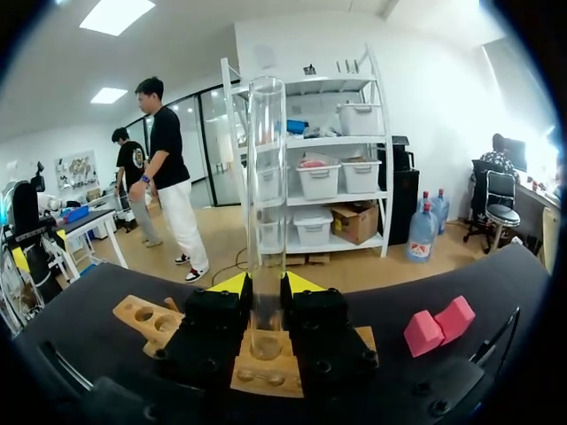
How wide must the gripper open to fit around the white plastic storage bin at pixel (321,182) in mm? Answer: about 257 mm
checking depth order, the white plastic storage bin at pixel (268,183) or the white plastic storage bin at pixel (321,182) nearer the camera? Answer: the white plastic storage bin at pixel (268,183)
